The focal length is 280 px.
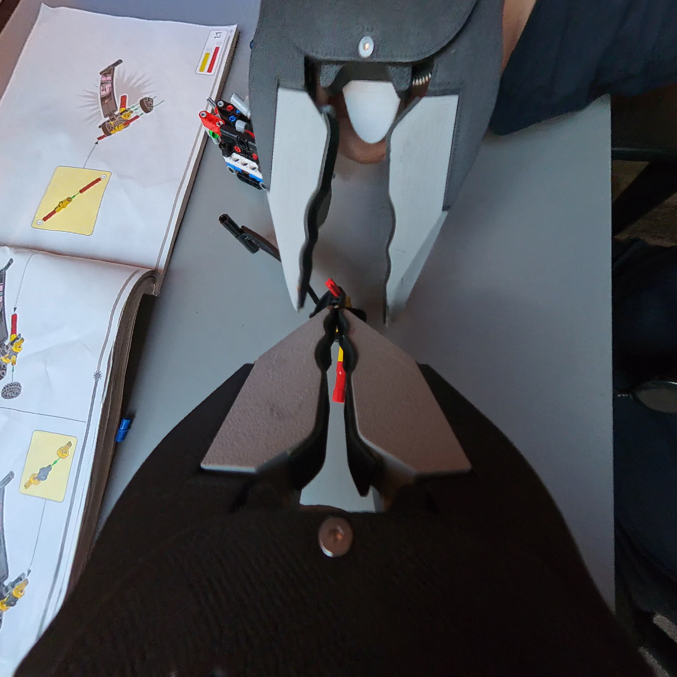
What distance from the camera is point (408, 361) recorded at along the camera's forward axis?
0.097 metres

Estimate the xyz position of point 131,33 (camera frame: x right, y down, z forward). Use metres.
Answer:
(-0.198, -0.293, 0.272)

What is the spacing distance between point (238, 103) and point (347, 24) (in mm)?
143

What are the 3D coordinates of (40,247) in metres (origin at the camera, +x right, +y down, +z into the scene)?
(-0.235, -0.072, 0.224)

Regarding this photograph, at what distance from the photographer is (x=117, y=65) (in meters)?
0.264

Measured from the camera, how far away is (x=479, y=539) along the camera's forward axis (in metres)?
0.049

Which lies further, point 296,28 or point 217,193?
point 217,193

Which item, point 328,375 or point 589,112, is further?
point 589,112

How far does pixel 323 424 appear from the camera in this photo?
3.02 inches

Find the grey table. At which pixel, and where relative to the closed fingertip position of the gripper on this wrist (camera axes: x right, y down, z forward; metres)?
(513,329), offset (0.125, 0.009, 0.051)

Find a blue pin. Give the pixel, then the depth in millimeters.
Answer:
(124, 428), 192 millimeters

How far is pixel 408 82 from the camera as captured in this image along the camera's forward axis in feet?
0.360

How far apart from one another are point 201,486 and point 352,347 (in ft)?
0.204

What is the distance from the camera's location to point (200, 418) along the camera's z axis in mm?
76

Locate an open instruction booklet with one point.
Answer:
[73,183]

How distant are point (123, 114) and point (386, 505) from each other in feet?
1.188

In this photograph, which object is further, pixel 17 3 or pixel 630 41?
pixel 17 3

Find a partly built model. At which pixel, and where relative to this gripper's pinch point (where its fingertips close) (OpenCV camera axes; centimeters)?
(238, 142), offset (-7.3, -12.8, 5.5)

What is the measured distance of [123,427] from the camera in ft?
0.629

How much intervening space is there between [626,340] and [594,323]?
0.062 m

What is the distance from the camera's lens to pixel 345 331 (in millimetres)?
117
